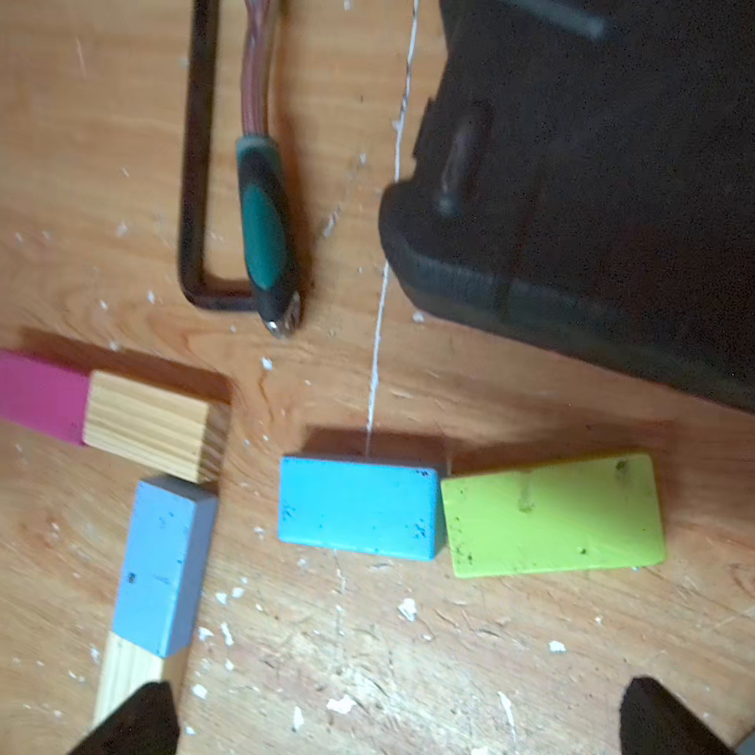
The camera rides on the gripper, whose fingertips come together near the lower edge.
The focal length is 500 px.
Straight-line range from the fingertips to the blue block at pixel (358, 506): 8.0 centimeters.
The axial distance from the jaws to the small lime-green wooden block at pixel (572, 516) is 5.8 centimeters.
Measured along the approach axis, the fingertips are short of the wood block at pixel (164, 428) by 11.2 centimeters.
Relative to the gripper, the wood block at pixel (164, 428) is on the left.
